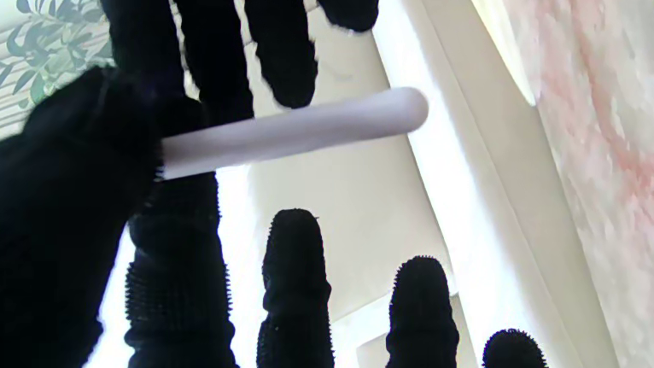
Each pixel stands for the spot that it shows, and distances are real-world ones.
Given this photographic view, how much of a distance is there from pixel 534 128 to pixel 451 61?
0.127 meters

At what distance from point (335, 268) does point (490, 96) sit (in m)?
0.271

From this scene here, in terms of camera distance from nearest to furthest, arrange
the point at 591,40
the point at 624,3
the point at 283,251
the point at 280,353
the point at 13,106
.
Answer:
1. the point at 280,353
2. the point at 283,251
3. the point at 624,3
4. the point at 591,40
5. the point at 13,106

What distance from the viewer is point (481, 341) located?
18.84 inches

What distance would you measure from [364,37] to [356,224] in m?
0.253

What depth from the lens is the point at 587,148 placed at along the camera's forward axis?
17.51 inches

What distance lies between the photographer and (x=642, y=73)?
33.8 cm

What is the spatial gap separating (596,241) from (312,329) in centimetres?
41.2

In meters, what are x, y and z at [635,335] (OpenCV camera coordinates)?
(0.258, 0.129, 0.407)

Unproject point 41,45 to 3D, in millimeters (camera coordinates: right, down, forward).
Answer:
(-449, -217, 709)

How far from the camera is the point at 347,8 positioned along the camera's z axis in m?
0.161

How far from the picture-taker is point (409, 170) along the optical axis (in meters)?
0.560

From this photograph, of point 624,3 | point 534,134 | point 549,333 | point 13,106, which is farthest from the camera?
point 13,106

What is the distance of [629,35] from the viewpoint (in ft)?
1.139

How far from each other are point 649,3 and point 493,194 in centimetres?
24.6

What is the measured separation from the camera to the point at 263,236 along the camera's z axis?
21.28 inches

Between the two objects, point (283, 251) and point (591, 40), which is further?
point (591, 40)

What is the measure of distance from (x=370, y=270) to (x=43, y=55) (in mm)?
599

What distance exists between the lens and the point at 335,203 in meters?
0.551

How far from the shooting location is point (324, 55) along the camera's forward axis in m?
0.626

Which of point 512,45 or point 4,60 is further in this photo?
point 4,60

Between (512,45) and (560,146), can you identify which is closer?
(560,146)

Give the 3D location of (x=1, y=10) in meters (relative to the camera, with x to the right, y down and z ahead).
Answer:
(-0.544, -0.288, 0.749)
